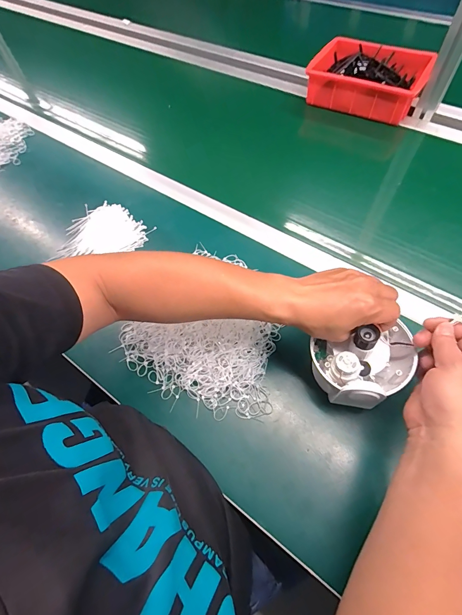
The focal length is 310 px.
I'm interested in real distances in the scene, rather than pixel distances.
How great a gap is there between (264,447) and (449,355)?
9.26 inches

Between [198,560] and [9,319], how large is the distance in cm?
24.9

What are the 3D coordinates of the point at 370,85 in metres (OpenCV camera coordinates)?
(0.296, -0.471, 0.659)

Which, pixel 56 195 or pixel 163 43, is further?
pixel 163 43

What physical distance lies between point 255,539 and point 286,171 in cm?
92.1

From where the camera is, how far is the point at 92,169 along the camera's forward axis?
68.2cm

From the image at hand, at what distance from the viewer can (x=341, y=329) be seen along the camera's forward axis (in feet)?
1.097

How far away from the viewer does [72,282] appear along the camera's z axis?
312 mm

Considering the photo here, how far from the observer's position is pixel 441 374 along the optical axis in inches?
11.75

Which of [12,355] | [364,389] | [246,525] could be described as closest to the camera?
[12,355]

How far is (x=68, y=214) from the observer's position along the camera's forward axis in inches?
24.71

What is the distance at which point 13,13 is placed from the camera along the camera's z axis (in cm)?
125.5

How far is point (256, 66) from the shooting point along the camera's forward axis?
0.887 metres

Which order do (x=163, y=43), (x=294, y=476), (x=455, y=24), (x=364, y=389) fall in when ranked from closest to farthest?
(x=364, y=389)
(x=294, y=476)
(x=455, y=24)
(x=163, y=43)

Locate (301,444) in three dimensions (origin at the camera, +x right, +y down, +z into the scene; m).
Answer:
(0.089, 0.174, 0.393)

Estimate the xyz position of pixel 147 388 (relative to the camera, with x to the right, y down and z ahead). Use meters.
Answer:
(-0.119, 0.116, 0.442)

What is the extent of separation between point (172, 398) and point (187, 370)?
44 mm

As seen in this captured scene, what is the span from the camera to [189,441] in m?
0.407

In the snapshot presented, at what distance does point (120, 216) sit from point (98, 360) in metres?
0.277

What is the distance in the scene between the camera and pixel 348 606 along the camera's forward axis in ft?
0.913

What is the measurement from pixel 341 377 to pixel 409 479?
4.28 inches

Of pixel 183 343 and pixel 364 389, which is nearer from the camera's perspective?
pixel 364 389

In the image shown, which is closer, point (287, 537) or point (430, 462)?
point (430, 462)
